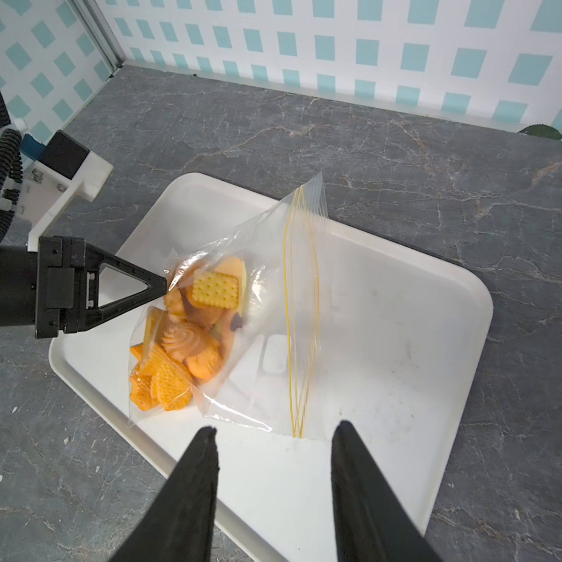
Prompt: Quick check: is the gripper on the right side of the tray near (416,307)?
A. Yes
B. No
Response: B

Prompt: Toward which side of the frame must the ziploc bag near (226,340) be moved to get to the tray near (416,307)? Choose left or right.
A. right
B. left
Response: A

